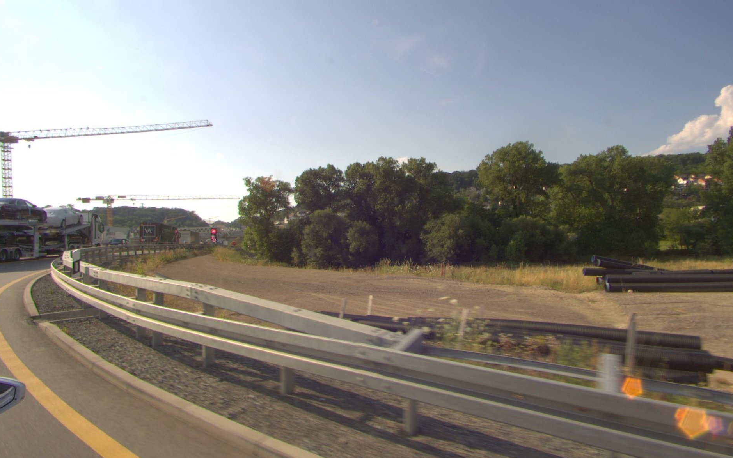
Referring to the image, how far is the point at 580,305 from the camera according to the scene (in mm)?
13351

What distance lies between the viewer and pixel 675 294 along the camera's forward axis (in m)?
14.2

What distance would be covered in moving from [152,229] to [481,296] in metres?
56.0

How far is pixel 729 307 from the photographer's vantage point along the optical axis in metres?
11.2

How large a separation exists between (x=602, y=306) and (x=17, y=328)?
50.4 feet

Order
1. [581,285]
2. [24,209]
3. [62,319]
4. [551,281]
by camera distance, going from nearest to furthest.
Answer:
[62,319] < [581,285] < [551,281] < [24,209]

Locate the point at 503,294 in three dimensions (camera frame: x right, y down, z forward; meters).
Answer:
(5.47, 2.54, 15.33)

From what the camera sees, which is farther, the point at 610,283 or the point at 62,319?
the point at 610,283

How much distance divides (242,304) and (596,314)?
436 inches

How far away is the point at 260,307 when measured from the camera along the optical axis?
1170 cm

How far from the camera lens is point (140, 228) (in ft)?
185

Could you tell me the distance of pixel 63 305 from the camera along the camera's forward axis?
27.0 feet

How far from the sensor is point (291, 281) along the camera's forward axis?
1814 centimetres

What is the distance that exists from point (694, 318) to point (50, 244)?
125 ft

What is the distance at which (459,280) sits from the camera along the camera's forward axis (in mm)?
21469

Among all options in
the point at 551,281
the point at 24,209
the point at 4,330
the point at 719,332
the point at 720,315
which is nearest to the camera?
the point at 4,330

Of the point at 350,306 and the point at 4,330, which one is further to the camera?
the point at 350,306

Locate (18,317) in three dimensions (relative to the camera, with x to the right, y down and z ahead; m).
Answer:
(-6.61, 1.61, 7.21)

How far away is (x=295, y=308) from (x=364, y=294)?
3.63 m

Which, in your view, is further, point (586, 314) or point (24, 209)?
point (24, 209)

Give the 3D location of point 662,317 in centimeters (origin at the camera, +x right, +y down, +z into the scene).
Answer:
(824, 237, 1067)

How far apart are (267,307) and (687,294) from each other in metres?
14.8

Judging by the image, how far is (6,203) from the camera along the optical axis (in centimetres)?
2385
